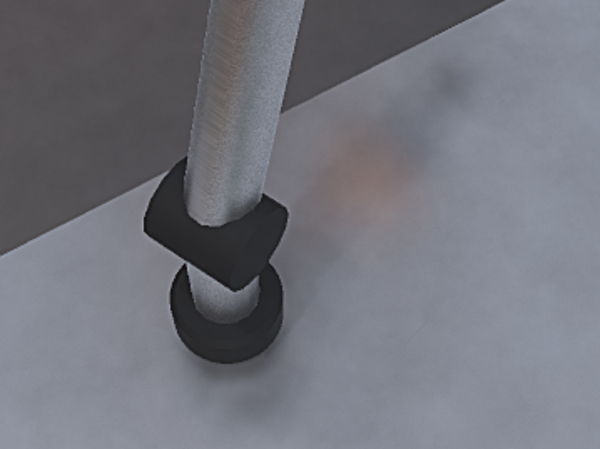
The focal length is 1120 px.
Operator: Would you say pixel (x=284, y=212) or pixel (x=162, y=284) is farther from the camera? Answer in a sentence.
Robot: For pixel (x=284, y=212) versus pixel (x=162, y=284), the deeper object is pixel (x=162, y=284).
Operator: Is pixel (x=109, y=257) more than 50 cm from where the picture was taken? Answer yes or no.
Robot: Yes
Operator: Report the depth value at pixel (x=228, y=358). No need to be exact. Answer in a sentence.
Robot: The estimated depth of pixel (x=228, y=358) from the camera is 74 cm.
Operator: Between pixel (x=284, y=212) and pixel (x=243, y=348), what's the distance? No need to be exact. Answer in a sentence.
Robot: distance from pixel (x=284, y=212) to pixel (x=243, y=348) is roughly 12 cm
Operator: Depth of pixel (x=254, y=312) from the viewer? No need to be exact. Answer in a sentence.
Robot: Pixel (x=254, y=312) is at a depth of 74 cm.
